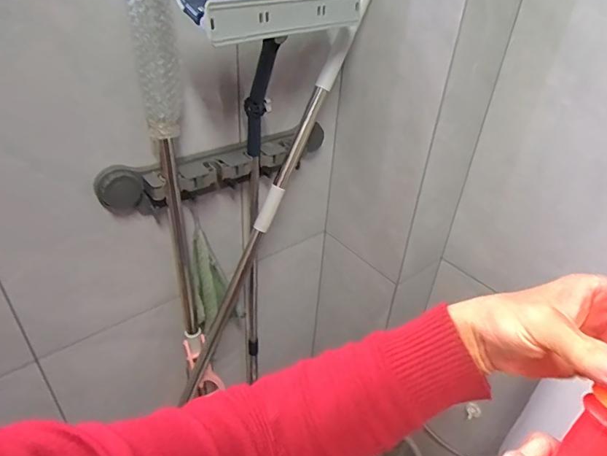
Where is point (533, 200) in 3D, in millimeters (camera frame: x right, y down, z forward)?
(415, -50, 749)

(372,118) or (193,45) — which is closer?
(193,45)

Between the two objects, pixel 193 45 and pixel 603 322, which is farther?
pixel 193 45

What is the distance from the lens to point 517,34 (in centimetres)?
72.0

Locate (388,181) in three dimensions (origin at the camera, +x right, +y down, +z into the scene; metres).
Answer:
(0.174, -0.095, 0.851)

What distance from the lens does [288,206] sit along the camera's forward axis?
95.7cm

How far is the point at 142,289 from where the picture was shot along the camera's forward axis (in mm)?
816

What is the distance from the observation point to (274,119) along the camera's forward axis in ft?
2.641

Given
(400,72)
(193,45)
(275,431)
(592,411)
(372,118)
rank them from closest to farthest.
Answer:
1. (592,411)
2. (275,431)
3. (193,45)
4. (400,72)
5. (372,118)

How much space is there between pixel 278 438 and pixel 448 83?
1.924 feet

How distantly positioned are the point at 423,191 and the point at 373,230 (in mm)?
175

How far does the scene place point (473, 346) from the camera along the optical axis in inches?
11.75

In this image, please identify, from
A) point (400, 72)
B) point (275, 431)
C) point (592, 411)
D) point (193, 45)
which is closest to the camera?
point (592, 411)

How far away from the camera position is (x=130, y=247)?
2.485ft

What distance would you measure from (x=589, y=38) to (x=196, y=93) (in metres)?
0.618

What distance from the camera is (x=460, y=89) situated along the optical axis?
69.9 cm

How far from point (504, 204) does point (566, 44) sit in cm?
28.5

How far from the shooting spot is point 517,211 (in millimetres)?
773

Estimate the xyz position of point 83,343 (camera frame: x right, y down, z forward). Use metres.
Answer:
(-0.409, 0.214, 0.793)

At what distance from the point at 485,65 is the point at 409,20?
0.517 ft

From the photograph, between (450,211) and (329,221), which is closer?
(450,211)

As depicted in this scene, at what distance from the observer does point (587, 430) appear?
0.245 meters

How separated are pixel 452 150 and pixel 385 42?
0.235 meters
